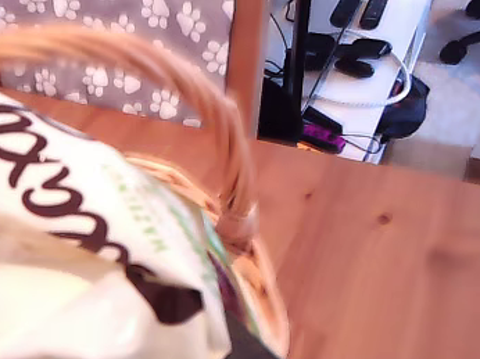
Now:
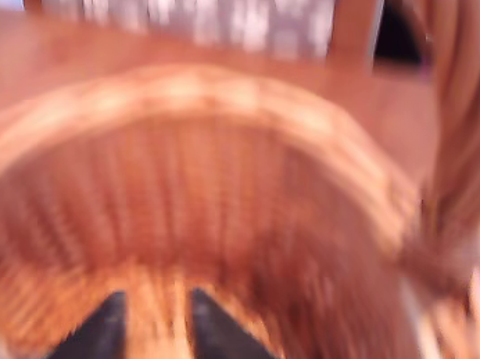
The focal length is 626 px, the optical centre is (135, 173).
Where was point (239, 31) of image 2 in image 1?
[158, 102]
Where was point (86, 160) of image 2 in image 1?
hidden
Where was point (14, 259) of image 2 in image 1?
out of view
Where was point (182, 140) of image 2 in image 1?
hidden
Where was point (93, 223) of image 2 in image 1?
hidden
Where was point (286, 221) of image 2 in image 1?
hidden
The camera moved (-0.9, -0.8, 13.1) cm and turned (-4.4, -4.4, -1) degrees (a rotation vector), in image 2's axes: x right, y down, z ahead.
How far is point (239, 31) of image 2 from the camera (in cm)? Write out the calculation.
Match in image 1: (158, 102)
Lens distortion: small
Without the rotation = (158, 102) rotated by (4.4, 4.4, 1) degrees = (209, 53)
Disparity in x = 209 - 239 = -30 px
Pixels from centre = 209 - 135 = 74 px
Depth = (focal length × move right - pixels from centre × move ahead) / disparity = (626 × (-0.9) - 74 × 13.1) / (-30) = (-563.4 - 969.4) / (-30) = -1532.8 / (-30) = 51.1 cm
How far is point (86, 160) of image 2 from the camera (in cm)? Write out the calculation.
Match in image 1: hidden, so can't triangulate
Estimated depth ≈ 26.1 cm
